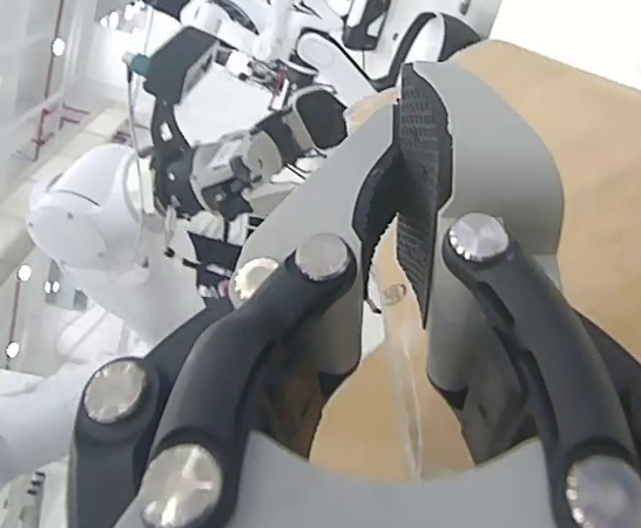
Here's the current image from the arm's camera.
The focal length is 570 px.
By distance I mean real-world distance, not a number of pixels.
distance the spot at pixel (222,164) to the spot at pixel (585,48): 368 mm
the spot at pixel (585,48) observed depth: 504 mm
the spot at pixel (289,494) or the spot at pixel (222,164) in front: The spot at pixel (289,494)
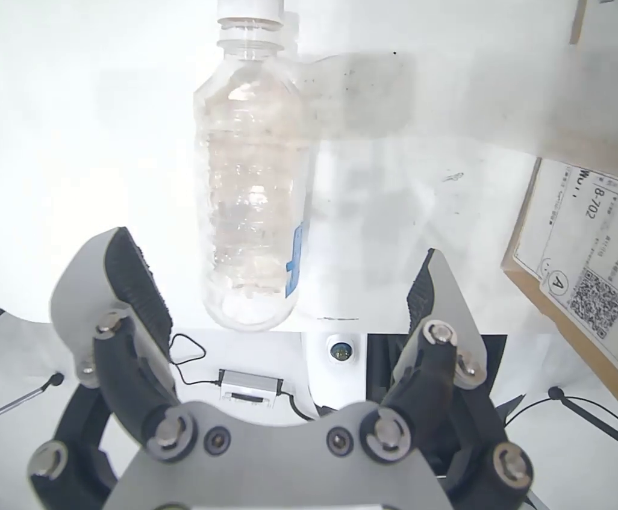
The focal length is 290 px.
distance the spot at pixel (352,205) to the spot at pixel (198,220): 113 mm
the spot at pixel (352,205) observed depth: 205 mm
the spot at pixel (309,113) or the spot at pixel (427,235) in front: The spot at pixel (309,113)
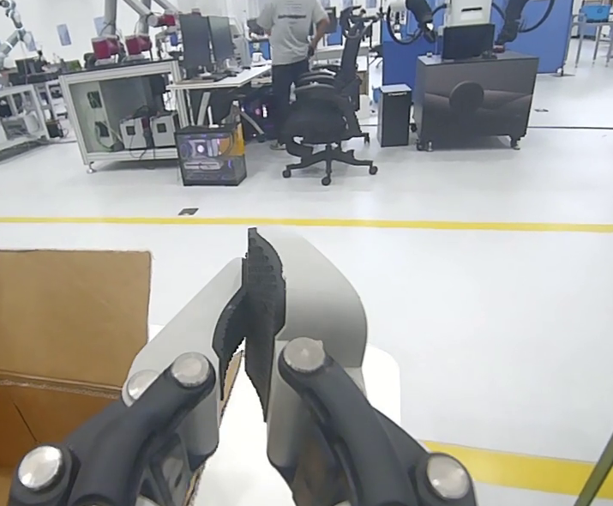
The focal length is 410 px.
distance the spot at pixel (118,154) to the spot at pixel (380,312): 2823 mm
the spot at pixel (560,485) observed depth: 1027 mm
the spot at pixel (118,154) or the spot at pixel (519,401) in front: The spot at pixel (519,401)
